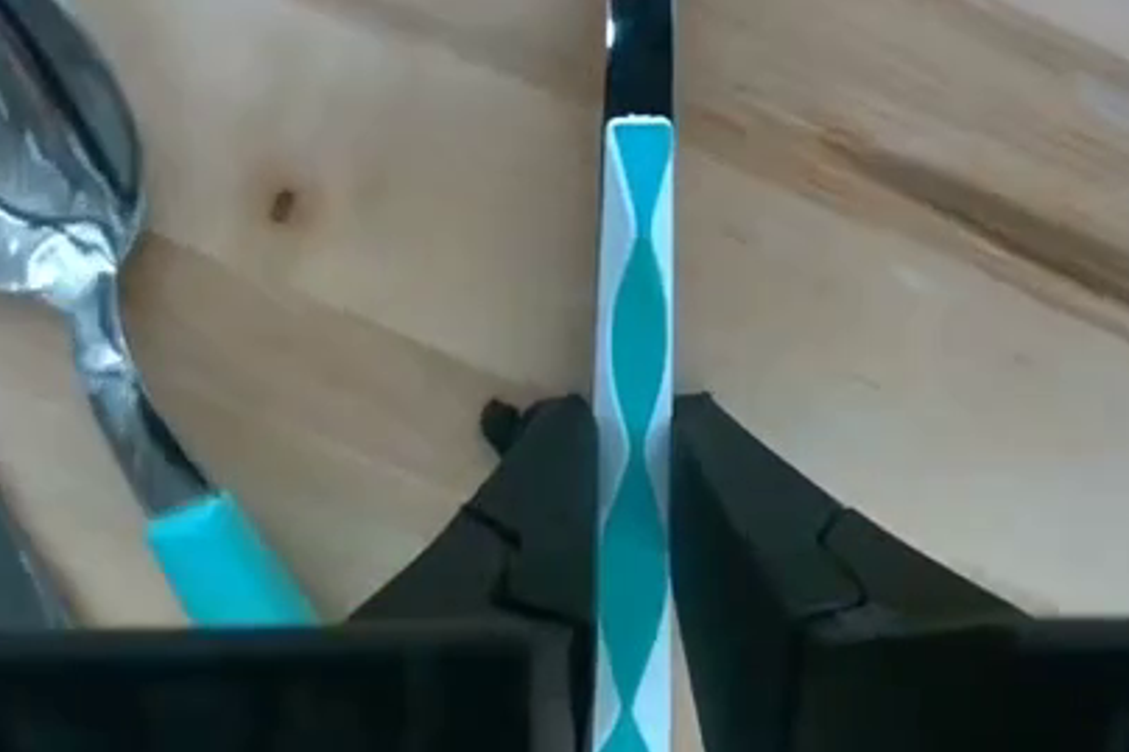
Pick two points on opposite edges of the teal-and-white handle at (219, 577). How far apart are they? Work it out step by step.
Real size ≈ 1.3 cm
Edge pixels: (179, 600), (270, 550)
Size in pixels = √((270 − 179)² + (600 − 550)²) = 104 px
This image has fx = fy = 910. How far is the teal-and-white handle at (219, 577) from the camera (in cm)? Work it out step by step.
Distance = focal length × real size ÷ size in pixels = 910 × 1.3 ÷ 104 = 11.4 cm
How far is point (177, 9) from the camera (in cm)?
10.4
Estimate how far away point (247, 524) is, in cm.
11.9
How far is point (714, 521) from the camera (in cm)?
7.9
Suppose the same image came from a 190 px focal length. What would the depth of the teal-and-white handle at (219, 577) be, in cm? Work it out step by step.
Distance = focal length × real size ÷ size in pixels = 190 × 1.3 ÷ 104 = 2.4 cm
